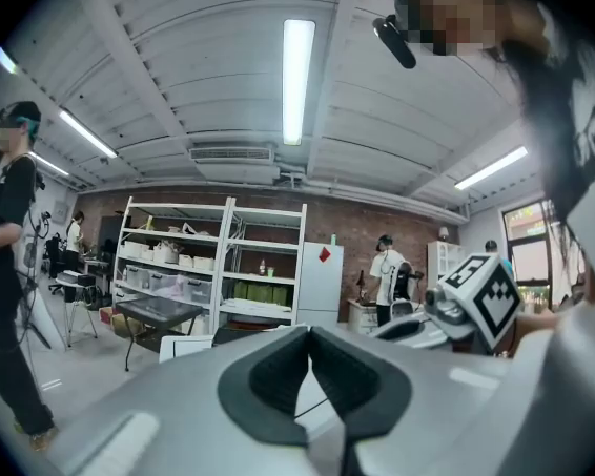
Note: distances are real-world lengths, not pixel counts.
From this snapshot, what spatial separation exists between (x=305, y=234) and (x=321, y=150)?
136.5 centimetres

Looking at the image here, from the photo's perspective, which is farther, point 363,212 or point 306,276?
point 363,212

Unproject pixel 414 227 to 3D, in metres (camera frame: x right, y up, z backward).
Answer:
(2.437, 0.250, -2.848)

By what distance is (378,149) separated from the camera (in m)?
2.021

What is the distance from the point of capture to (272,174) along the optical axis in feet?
8.035

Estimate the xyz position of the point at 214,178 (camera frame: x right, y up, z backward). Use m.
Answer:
(-1.488, 1.094, -2.633)

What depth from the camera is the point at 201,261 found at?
1.886 meters

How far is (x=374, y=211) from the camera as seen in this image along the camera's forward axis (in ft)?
9.351

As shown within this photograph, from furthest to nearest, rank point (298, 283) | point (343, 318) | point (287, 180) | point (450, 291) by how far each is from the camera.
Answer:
point (287, 180) > point (343, 318) > point (298, 283) > point (450, 291)

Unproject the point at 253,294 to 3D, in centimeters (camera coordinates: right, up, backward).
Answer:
(-59.0, -75.7, -201.3)

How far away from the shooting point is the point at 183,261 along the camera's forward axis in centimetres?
190.4

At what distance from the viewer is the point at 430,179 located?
208.5cm

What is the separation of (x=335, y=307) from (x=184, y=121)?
10.727ft

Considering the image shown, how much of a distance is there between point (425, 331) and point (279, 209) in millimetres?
2739

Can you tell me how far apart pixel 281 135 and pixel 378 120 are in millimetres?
1238

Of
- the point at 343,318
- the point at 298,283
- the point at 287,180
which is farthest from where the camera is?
the point at 287,180

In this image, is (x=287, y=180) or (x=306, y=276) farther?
(x=287, y=180)

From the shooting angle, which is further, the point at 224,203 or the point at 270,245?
the point at 224,203

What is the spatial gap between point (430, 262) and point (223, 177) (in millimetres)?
4289

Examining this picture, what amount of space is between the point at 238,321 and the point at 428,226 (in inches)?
163.59

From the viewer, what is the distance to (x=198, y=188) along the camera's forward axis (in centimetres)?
280.4

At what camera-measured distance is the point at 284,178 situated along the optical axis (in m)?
2.704

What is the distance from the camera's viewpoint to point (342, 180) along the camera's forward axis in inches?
114.80
